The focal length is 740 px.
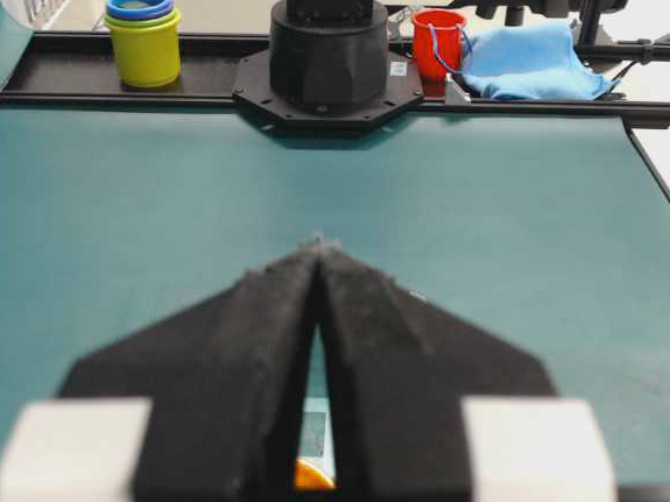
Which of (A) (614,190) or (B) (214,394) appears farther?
(A) (614,190)

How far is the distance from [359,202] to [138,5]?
1.163 ft

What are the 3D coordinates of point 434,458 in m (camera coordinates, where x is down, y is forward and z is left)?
(0.017, 0.061, -0.008)

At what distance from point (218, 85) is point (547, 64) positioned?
15.29 inches

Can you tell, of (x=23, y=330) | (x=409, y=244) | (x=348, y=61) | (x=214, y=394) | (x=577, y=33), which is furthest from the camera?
(x=577, y=33)

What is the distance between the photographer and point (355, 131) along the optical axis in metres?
0.760

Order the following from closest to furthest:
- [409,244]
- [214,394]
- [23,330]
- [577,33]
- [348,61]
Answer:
[214,394] → [23,330] → [409,244] → [348,61] → [577,33]

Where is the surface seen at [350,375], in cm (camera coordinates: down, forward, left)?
(1.2, 7.2, -0.1)

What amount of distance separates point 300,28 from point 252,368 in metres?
0.717

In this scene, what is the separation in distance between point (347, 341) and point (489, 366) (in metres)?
0.016

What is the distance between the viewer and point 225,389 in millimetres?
68

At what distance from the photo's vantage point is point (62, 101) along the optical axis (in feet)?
2.557

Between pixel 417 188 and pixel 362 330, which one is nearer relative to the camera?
pixel 362 330

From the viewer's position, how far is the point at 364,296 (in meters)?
0.094

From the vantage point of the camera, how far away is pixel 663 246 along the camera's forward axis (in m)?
0.637

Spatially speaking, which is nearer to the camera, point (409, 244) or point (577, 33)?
point (409, 244)

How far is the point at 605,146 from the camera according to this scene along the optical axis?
770mm

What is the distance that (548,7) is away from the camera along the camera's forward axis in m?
1.903

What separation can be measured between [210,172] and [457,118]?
0.284 m

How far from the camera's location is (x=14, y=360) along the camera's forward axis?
48.8cm

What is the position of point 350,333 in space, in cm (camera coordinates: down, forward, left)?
(0.9, 8.3, -0.2)

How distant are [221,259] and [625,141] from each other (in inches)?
17.81

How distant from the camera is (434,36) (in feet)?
2.851
